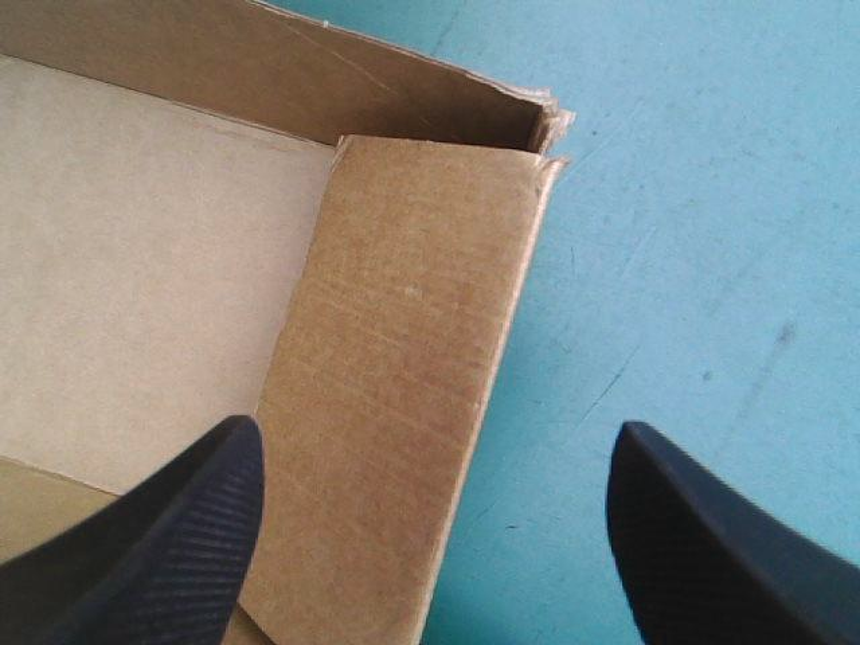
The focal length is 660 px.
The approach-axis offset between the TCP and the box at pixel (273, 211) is 0.186 metres.
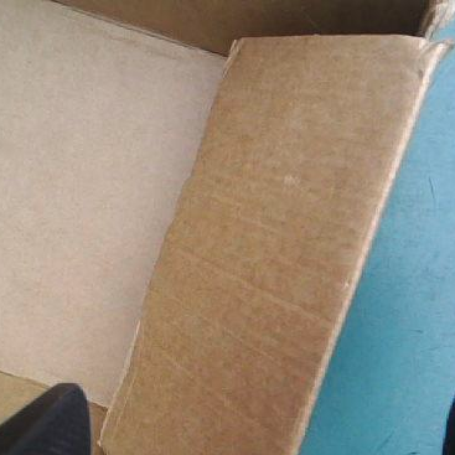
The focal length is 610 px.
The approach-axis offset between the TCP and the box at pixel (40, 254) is 0.179 metres.
